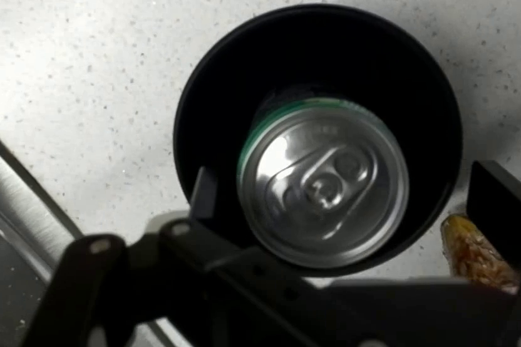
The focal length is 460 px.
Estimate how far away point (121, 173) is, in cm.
27.1
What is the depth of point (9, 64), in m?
0.259
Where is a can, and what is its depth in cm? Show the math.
Position in the image: (321, 165)
Opposite edges: (293, 101), (351, 263)
Span in the image = sqrt((351 - 293)^2 + (263 - 101)^2) = 172 px
True span: about 6.2 cm
Distance from the camera = focal length * true span / span in the image = 460 * 6.2 / 172 = 16.6 cm
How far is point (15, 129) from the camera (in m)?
0.270
